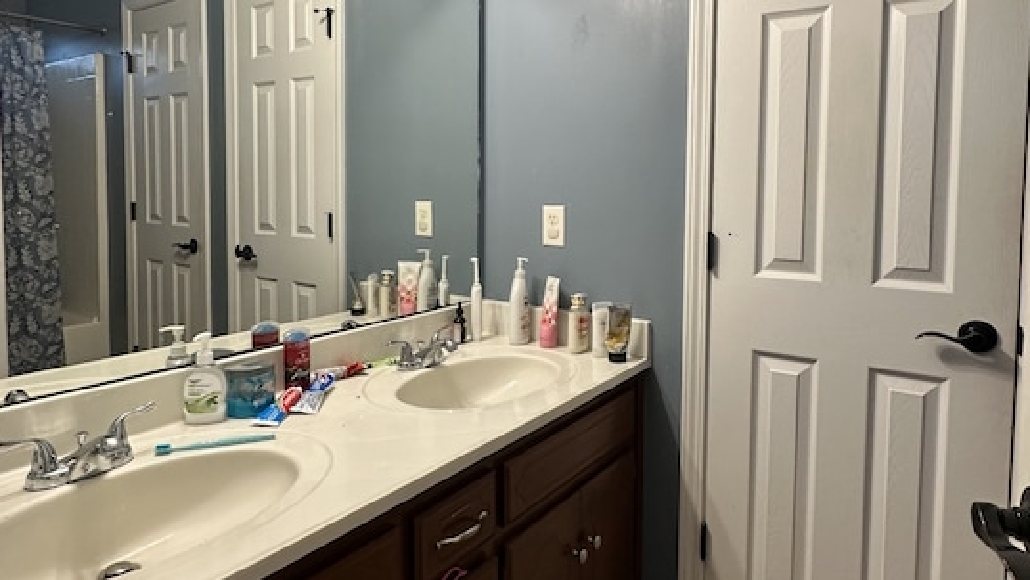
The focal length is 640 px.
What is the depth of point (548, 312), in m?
1.799
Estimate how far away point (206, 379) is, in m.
1.242
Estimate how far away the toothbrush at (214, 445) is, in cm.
111.8
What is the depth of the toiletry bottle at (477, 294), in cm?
194.0
